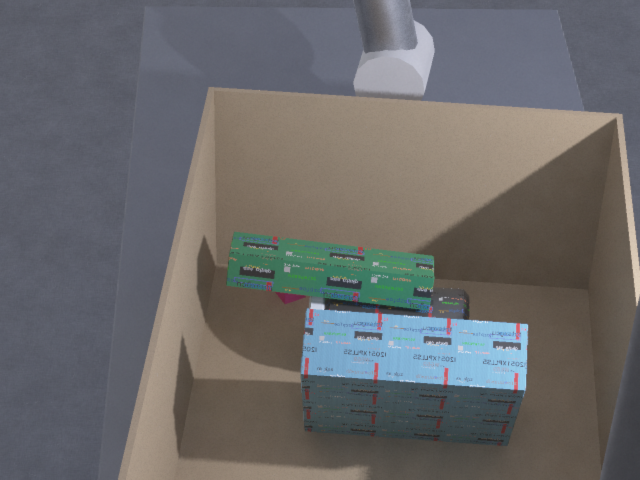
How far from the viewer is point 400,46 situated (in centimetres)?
179.1

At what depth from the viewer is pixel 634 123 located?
339.5 centimetres

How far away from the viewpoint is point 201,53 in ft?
6.887

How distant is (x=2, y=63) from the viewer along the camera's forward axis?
350.3 cm

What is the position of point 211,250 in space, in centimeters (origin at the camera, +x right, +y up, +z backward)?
(-11.0, -1.1, -171.8)

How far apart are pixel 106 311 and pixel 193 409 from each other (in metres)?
1.324

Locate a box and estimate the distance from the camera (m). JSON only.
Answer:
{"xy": [330, 270], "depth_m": 1.576}

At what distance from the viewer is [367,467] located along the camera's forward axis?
1.552m

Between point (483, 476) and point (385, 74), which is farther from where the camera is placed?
point (385, 74)

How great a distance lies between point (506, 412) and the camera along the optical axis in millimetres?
1483

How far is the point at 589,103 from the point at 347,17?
137.1 centimetres

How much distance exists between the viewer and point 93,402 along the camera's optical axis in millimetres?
2731

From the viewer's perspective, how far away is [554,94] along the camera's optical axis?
6.722 feet

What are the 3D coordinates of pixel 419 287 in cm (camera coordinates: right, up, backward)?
(9.3, -4.4, -157.9)

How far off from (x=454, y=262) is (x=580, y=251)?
12.9 centimetres

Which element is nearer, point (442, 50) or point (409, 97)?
point (409, 97)

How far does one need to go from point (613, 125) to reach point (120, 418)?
54.8 cm

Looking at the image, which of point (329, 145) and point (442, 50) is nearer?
point (329, 145)
